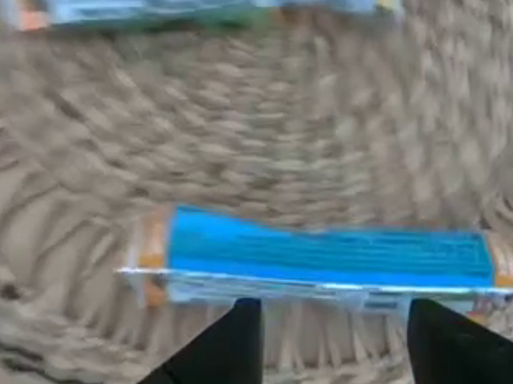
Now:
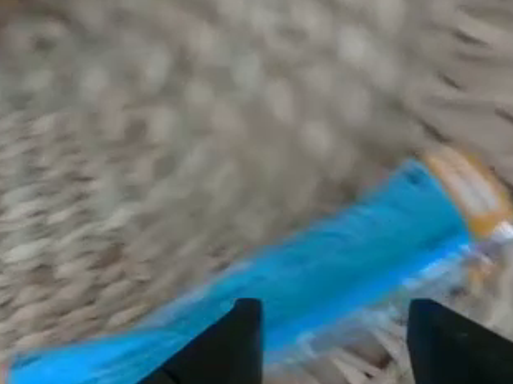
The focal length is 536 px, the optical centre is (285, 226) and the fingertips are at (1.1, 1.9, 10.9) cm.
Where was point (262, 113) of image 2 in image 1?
[400, 157]
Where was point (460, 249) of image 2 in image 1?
[486, 289]
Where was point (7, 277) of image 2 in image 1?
[194, 158]
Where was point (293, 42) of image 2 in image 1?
[442, 130]
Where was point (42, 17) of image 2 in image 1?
[320, 34]
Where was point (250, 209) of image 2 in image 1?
[360, 206]
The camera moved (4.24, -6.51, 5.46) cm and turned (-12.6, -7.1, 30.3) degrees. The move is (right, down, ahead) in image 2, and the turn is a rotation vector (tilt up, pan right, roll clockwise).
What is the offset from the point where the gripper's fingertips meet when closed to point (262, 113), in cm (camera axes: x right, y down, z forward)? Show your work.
In image 1: (400, 157)
Lens distortion: small
Without the rotation = (400, 157) rotated by (12.6, 7.1, -30.3) degrees = (390, -40)
Shift in y = -40 - 113 = -153 px
Pixels from centre = -40 - 226 = -266 px
Depth = (focal length × move down - pixels from centre × move ahead) / shift = (536 × (-6.51) - (-266) × 5.46) / (-153) = (-3489.36 - (-1452.36)) / (-153) = -2037 / (-153) = 13.3 cm
Right of the camera = (x - centre x) × depth / focal length = (262 - 285) × 13.3 / 536 = -0.6 cm
Down from the camera = (y - centre y) × depth / focal length = (113 - 226) × 13.3 / 536 = -2.8 cm
From the fingertips = (right, down, depth) - fingertips = (-0.6, -2.8, 13.3) - (1.1, 1.9, 10.9) = (-1.7, -4.7, 2.4) cm
Would closing now pinch that exact spot? no
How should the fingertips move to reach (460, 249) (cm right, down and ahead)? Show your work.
In image 1: (486, 289)
Lens distortion: small
Without the rotation = (486, 289) rotated by (12.6, 7.1, -30.3) degrees = (541, 39)
Shift in y = 39 - 249 = -210 px
Pixels from centre = 39 - 226 = -187 px
Depth = (focal length × move down - pixels from centre × move ahead) / shift = (536 × (-6.51) - (-187) × 5.46) / (-210) = (-3489.36 - (-1021.02)) / (-210) = -2468.34 / (-210) = 11.8 cm
Right of the camera = (x - centre x) × depth / focal length = (460 - 285) × 11.8 / 536 = 3.9 cm
Down from the camera = (y - centre y) × depth / focal length = (249 - 226) × 11.8 / 536 = 0.5 cm
From the fingertips = (right, down, depth) - fingertips = (3.9, 0.5, 11.8) - (1.1, 1.9, 10.9) = (2.8, -1.4, 0.9) cm
Would closing now pinch that exact spot? maybe
